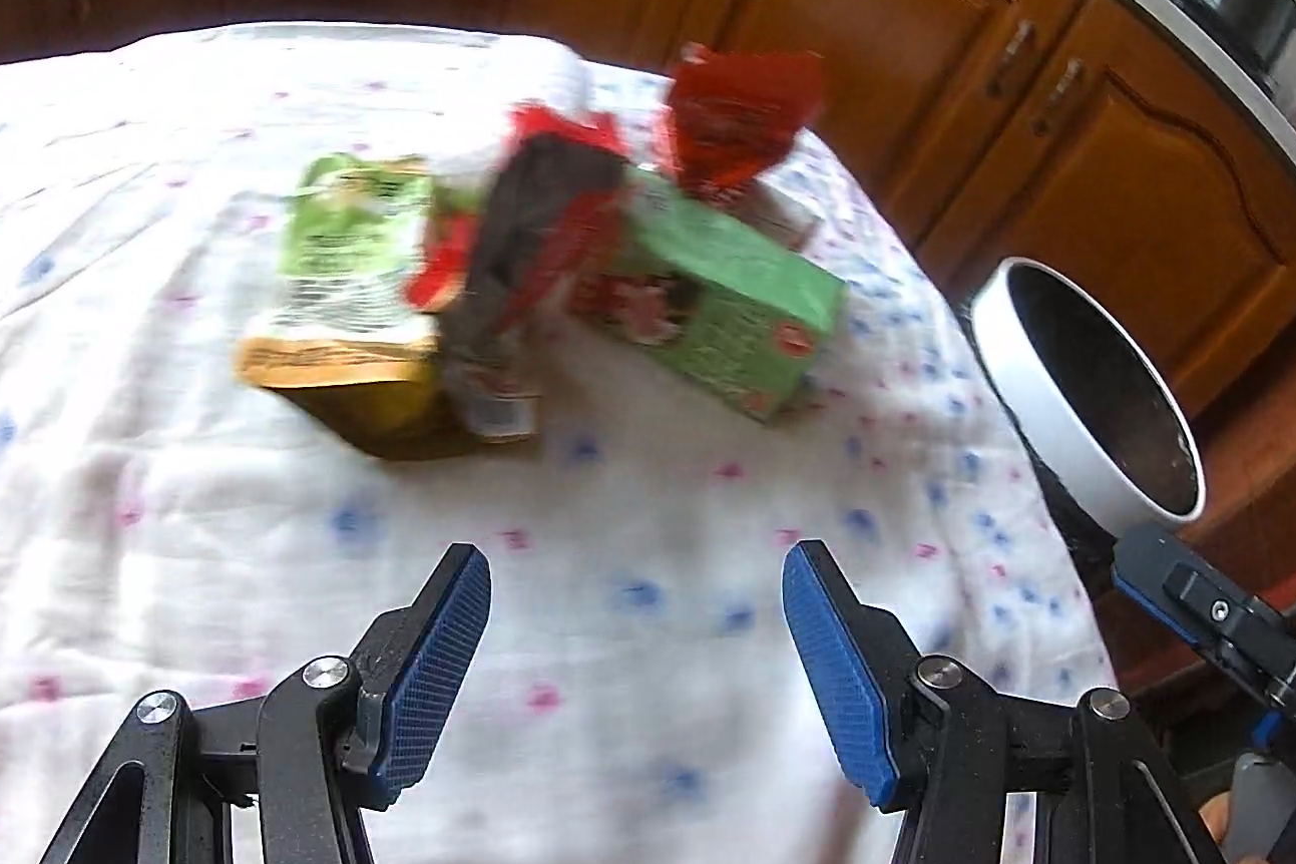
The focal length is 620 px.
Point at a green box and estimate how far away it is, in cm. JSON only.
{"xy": [730, 310], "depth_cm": 18.5}
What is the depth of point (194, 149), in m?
0.20
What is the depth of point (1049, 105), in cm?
53.0
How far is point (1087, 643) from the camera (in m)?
0.19
